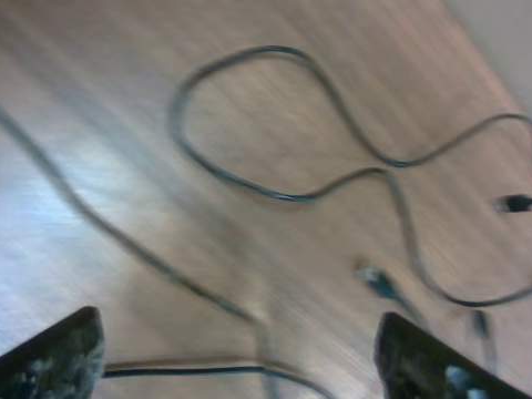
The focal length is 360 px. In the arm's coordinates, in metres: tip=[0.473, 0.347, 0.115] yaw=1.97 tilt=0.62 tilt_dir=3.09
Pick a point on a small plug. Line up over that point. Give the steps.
Small plug: pixel (511, 204)
Spot straight below the gripper: (177, 275)
Gap right in the picture: about 0.291 m
Gap up in the picture: about 0.055 m
Picture right, in the arm's axes = (cos(yaw), sin(yaw)) = (cos(1.97), sin(1.97)) = (-0.389, 0.921)
Picture up, in the arm's axes = (-sin(yaw), cos(yaw)) = (-0.921, -0.389)
Move = gap right * picture right + gap up * picture up = 0.291 * (-0.389, 0.921) + 0.055 * (-0.921, -0.389) = (-0.164, 0.247) m
Goal = tip + move = (0.473, 0.347) + (-0.164, 0.247) = (0.309, 0.594) m
Distance to move = sqrt((-0.164)^2 + 0.247^2) = 0.296 m
Lined up before the move (within 0.02 m)? 0.296 >= 0.02, so no
